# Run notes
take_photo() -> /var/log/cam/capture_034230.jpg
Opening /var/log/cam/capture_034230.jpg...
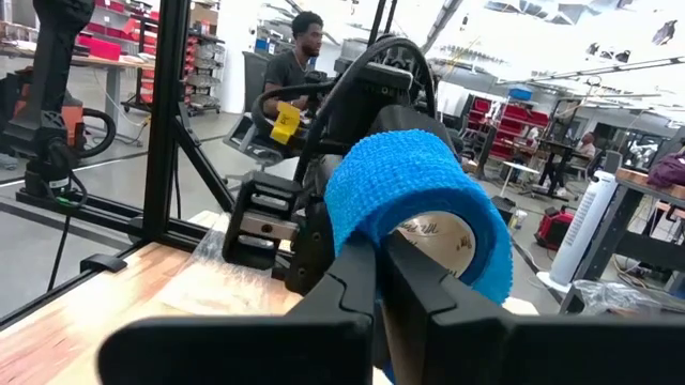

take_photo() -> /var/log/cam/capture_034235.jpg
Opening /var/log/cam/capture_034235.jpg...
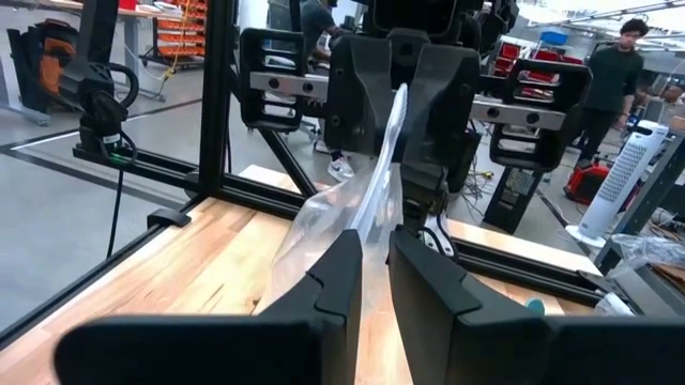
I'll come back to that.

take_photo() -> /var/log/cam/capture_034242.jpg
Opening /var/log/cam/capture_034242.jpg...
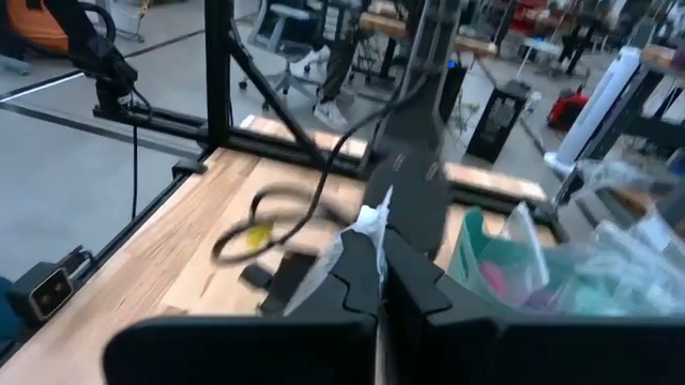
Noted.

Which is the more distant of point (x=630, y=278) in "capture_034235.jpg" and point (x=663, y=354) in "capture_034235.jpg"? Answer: It's point (x=630, y=278) in "capture_034235.jpg".
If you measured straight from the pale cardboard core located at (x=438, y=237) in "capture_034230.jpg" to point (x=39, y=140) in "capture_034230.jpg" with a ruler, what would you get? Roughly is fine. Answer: About 0.8 m, straight-line.
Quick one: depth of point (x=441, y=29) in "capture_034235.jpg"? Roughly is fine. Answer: Depth: 0.2 m.
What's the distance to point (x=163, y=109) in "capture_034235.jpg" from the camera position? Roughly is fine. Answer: Its depth is about 3.2 m.
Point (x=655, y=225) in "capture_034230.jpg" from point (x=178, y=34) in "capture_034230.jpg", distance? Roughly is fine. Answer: Approximately 4.0 m.
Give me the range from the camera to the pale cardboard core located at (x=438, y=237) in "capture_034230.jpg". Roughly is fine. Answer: It's roughly 0.1 m from the lens.
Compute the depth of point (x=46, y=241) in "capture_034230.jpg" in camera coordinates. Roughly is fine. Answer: 1.7 m, roughly.
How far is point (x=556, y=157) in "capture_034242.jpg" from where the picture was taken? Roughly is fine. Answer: That's 2.7 m.
